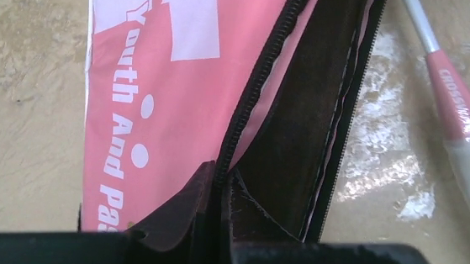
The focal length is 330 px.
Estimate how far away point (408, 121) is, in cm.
19.8
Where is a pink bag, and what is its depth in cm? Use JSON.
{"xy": [220, 34], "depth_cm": 14.1}
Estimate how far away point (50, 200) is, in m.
0.254
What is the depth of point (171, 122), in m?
0.157
